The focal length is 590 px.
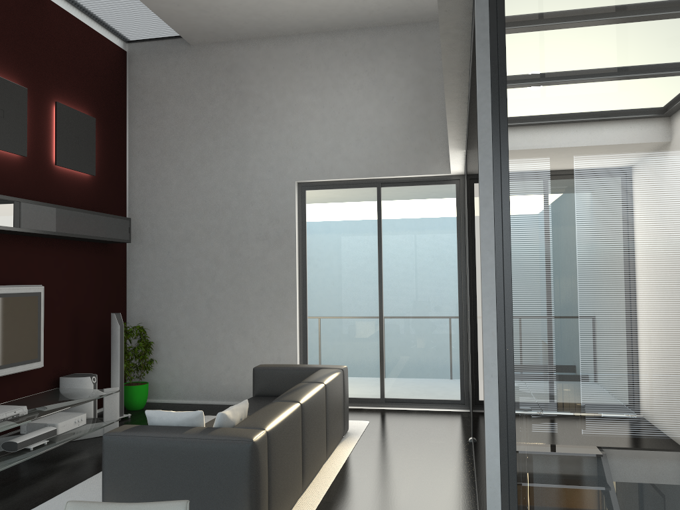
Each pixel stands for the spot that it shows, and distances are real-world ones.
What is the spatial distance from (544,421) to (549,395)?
97mm

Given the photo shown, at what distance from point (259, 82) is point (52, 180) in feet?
8.74

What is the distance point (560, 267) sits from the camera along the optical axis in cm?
218

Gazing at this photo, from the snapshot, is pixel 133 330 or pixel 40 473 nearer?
pixel 40 473

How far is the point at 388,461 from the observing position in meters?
4.88

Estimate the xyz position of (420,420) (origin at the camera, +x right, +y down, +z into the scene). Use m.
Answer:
(0.85, 1.76, 6.24)

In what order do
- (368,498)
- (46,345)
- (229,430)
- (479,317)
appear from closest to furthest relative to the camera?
1. (479,317)
2. (229,430)
3. (368,498)
4. (46,345)

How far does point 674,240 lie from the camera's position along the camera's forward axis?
6.91 feet

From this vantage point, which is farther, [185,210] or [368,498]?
[185,210]

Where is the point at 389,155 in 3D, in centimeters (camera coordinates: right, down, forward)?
(58, -117, 691)

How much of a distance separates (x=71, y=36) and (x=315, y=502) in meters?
5.60

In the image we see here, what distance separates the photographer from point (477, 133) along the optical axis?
2.53 m

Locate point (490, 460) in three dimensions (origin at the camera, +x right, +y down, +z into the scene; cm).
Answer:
(56, 77, 220)

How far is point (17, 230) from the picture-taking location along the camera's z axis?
5266mm

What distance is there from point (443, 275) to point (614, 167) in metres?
4.75

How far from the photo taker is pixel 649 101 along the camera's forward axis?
214 centimetres

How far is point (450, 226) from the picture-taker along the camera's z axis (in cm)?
687

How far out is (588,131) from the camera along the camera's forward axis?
2.18 m

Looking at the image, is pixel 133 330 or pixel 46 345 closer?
pixel 46 345

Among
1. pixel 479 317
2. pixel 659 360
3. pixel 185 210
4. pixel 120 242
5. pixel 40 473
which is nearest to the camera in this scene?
pixel 659 360

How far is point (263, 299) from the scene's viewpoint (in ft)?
23.5

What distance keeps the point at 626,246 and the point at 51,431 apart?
16.0ft

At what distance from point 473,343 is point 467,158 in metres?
1.49
